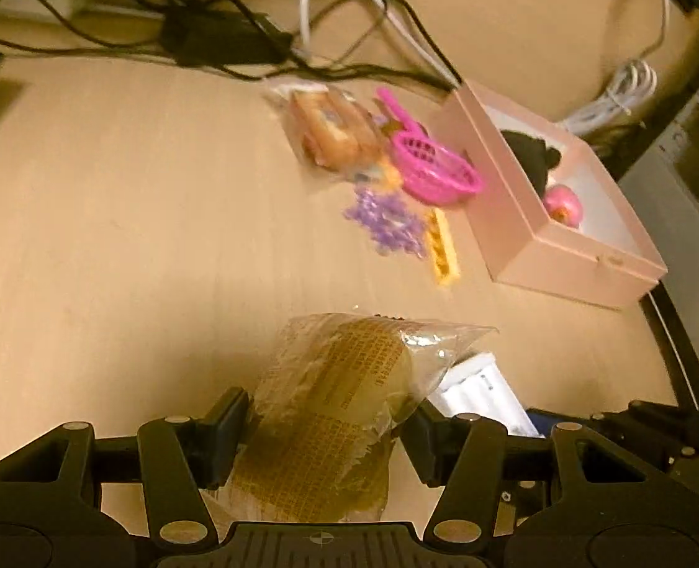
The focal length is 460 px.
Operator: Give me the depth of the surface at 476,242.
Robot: 353 mm
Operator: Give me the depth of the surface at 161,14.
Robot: 352 mm
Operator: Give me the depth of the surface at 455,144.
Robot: 398 mm
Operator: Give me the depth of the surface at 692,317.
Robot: 383 mm
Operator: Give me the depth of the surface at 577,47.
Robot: 444 mm
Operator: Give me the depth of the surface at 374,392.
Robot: 127 mm
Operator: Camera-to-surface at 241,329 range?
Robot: 217 mm
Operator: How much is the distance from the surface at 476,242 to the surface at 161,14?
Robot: 345 mm
